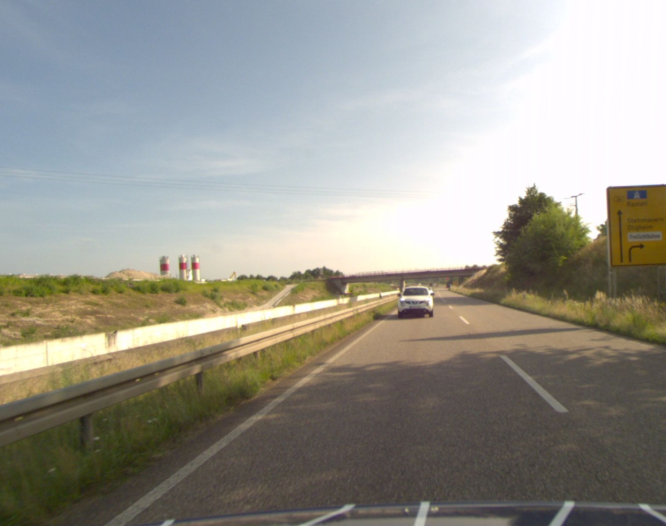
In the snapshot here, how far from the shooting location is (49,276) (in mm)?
65947

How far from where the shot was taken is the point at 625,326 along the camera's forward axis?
11297mm

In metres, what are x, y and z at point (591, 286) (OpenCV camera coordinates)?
(15.49, 1.33, 22.77)

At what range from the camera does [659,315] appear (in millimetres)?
11398

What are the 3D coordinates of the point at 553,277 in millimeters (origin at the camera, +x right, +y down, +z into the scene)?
(19549, 1157, 34422)

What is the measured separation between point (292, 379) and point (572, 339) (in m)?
8.12

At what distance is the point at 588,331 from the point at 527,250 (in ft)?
105

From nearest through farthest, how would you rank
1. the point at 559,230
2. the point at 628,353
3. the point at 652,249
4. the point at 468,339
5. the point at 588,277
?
the point at 628,353
the point at 468,339
the point at 652,249
the point at 588,277
the point at 559,230

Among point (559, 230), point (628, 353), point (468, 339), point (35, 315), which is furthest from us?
point (35, 315)

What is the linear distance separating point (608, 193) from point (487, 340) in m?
8.08

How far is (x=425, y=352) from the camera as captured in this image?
1028 centimetres

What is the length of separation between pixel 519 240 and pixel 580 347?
135 ft

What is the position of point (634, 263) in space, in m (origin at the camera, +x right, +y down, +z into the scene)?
(11.33, -0.06, 14.02)

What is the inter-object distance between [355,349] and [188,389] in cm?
584

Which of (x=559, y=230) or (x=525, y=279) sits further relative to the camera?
(x=525, y=279)

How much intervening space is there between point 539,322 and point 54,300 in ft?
204

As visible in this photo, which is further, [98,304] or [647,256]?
[98,304]

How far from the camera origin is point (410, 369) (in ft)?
27.2

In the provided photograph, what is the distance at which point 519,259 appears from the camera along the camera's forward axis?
41729 millimetres

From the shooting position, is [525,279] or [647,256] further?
[525,279]

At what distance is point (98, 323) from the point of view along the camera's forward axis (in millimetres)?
59465

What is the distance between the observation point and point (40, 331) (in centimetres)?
5189

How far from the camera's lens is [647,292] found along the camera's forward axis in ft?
52.3
